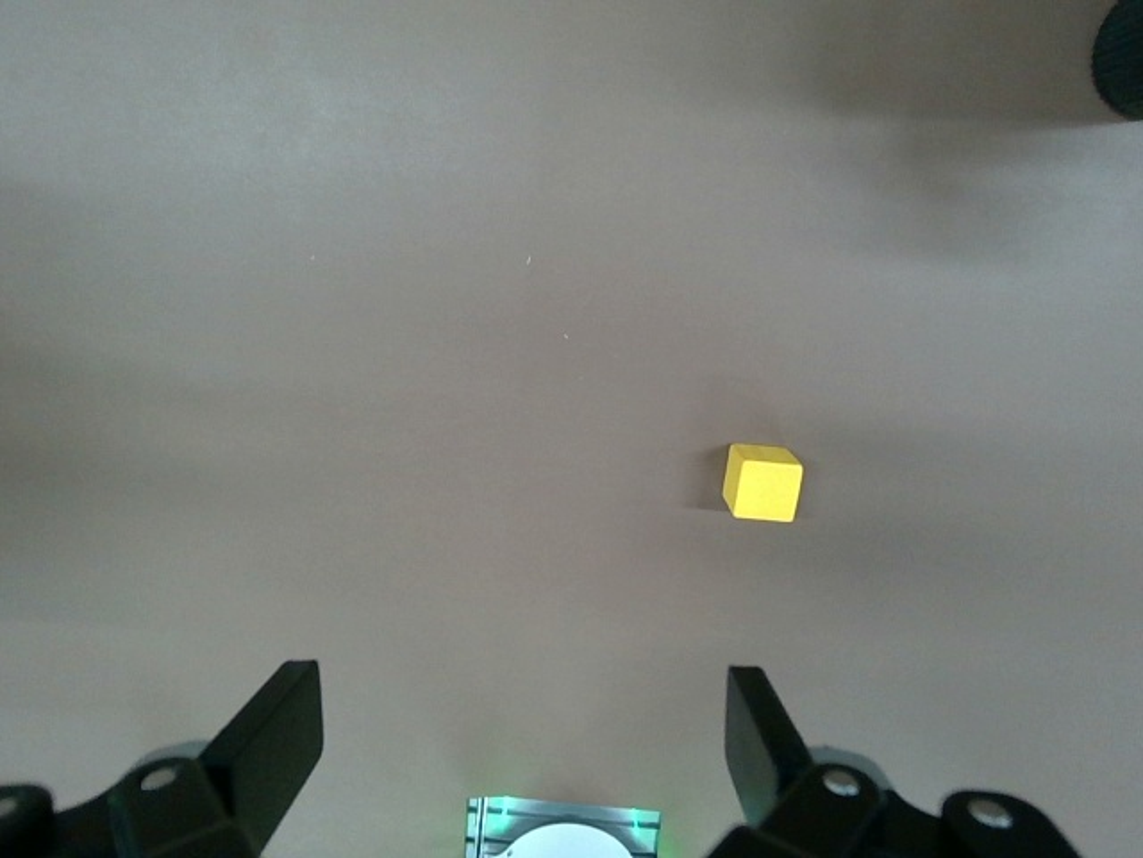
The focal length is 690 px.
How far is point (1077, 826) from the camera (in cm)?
69.4
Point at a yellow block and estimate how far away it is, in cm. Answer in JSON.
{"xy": [763, 474], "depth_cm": 54.8}
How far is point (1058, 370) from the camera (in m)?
0.57
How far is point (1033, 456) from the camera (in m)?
0.59
